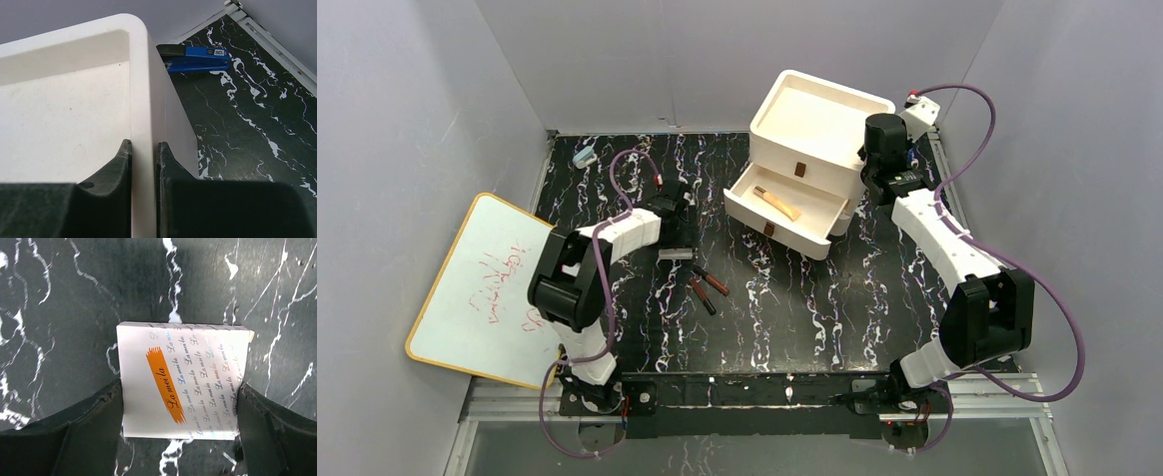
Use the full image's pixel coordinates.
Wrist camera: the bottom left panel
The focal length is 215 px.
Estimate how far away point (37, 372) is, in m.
0.153
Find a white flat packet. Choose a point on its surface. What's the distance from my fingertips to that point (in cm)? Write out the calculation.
Where the fingertips would meet: at (180, 384), depth ≈ 14.9 cm
White flat packet: at (184, 362), depth ≈ 12.7 cm
Ahead = object depth - fingertip depth = 12.7 - 14.9 = -2.2 cm
Right of the fingertips ≈ 0.2 cm
Down from the fingertips ≈ -1.6 cm
Straight-line distance = √(ahead² + right² + down²) = √((-2.2)² + 0.2² + (-1.6)²) = 2.7 cm
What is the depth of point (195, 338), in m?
0.122
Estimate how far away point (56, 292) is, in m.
0.133
